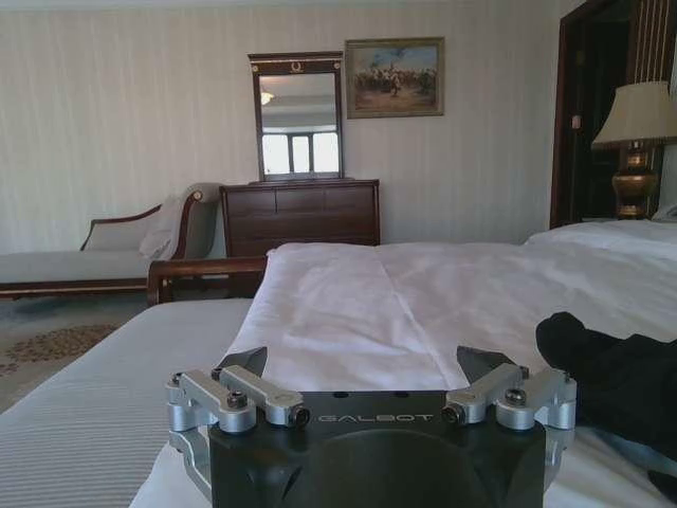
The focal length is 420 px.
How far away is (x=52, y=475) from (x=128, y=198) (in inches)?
124.99

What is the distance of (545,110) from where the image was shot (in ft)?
11.254

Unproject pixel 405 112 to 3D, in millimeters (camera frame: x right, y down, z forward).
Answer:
(533, -1198, 3378)

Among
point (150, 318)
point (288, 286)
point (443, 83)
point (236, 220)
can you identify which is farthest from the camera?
point (443, 83)

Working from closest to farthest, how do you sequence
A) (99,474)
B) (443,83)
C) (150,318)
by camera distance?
(99,474), (150,318), (443,83)

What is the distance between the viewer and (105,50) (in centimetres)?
318.2

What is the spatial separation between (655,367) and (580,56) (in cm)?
368.2

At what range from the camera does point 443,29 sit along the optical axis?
10.785ft

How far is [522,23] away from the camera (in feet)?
10.852

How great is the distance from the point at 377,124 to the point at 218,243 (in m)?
1.595

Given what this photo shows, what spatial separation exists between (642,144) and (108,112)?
3651 millimetres

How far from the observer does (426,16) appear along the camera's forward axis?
3.265 meters

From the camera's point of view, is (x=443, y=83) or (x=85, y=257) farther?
(x=443, y=83)

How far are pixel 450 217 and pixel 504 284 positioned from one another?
8.927 ft

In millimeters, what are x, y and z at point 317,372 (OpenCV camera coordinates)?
(-28, 141, 526)

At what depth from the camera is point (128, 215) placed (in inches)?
133.94

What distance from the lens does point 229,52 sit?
10.613ft

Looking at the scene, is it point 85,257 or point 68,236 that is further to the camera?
point 68,236

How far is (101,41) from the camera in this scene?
10.404 feet

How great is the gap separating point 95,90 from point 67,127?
0.373 metres

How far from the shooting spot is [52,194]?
334.0 centimetres

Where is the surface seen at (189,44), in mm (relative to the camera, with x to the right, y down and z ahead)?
(-1165, -1670, 3210)

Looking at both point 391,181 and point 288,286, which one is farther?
point 391,181
